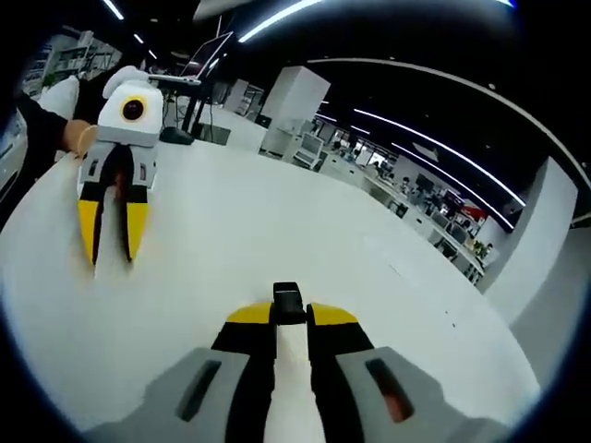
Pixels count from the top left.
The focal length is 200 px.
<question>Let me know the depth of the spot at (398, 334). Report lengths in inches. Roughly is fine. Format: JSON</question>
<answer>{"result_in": 7}</answer>
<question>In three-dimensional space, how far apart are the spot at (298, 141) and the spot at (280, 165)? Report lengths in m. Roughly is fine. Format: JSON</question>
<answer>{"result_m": 3.20}</answer>
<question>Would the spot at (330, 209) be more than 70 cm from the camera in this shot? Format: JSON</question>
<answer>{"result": false}</answer>
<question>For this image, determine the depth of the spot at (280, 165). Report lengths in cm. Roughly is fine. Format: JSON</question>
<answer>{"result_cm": 64}</answer>
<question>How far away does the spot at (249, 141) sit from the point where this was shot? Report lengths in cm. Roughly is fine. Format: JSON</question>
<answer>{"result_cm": 191}</answer>
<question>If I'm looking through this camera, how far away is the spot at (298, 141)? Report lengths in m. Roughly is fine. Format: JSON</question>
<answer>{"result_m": 3.54}</answer>
